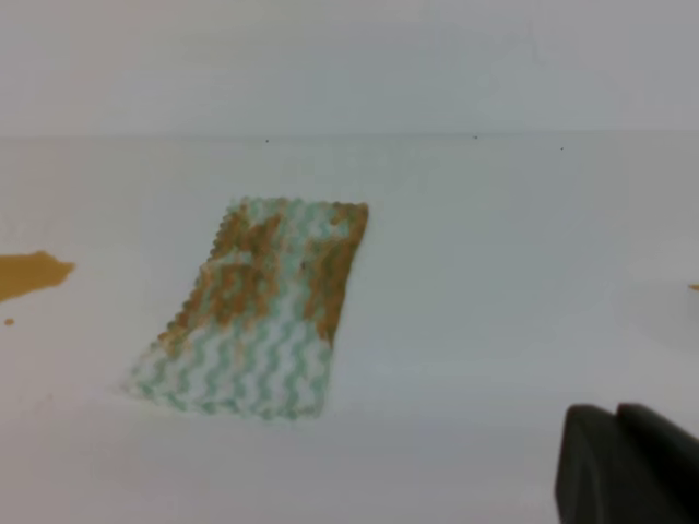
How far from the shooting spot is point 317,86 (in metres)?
0.56

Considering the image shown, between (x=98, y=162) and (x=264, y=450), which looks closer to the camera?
(x=264, y=450)

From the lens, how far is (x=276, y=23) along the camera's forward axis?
52.8 cm

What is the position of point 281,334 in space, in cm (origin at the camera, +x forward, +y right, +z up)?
(37.7, -3.2, -3.0)

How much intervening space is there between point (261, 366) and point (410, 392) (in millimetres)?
80

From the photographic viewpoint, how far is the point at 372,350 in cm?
36.6

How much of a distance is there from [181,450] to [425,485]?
115 millimetres

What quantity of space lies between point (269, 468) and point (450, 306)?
15.1cm

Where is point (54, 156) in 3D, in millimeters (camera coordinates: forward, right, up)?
(561, -238, 105)

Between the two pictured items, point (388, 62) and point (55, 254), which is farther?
point (388, 62)

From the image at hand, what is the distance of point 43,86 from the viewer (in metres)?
0.56

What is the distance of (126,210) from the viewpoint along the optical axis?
49.4 centimetres

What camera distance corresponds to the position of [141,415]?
33.3 centimetres

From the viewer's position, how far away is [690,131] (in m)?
0.57

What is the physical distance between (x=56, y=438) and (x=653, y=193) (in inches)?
16.99

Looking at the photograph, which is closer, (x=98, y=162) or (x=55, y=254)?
(x=55, y=254)

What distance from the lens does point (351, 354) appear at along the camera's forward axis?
0.36 metres

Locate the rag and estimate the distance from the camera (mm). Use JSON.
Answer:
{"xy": [258, 306], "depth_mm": 396}
